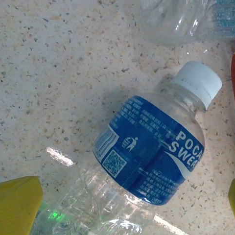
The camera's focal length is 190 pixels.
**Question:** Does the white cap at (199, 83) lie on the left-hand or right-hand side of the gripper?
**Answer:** Right

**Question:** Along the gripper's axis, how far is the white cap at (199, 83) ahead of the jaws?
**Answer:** About 5 centimeters

